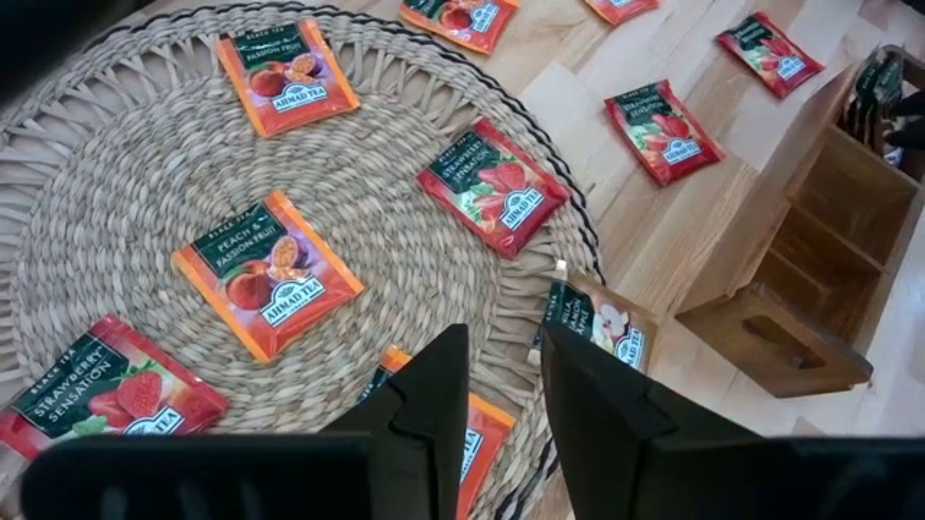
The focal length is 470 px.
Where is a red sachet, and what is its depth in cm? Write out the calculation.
Pixel: (672, 146)
Edges: (630, 91), (692, 171)
Span in the image = sqrt((692 - 630)^2 + (171 - 91)^2) = 101 px
Physical span: about 7.5 cm
Depth = focal length * physical span / span in the image = 470 * 7.5 / 101 = 34.9 cm
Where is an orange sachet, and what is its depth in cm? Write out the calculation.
Pixel: (294, 88)
Edges: (240, 96), (330, 51)
Span in the image = sqrt((330 - 240)^2 + (96 - 51)^2) = 101 px
Physical span: about 6.5 cm
Depth = focal length * physical span / span in the image = 470 * 6.5 / 101 = 30.2 cm
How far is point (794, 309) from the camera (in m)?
0.227
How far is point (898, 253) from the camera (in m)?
0.272
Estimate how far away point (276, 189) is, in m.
0.264
